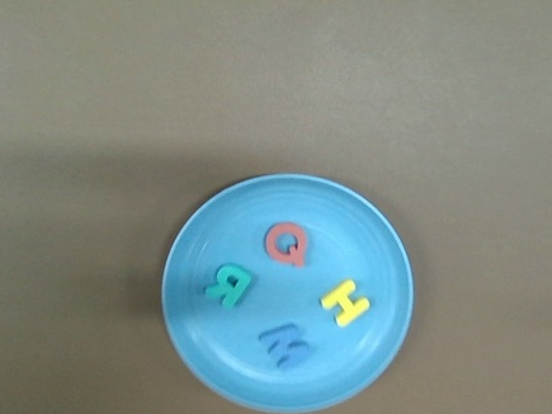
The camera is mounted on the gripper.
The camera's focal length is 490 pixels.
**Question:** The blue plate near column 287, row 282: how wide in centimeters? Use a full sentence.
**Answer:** The blue plate near column 287, row 282 is approximately 19.6 centimetres in width.

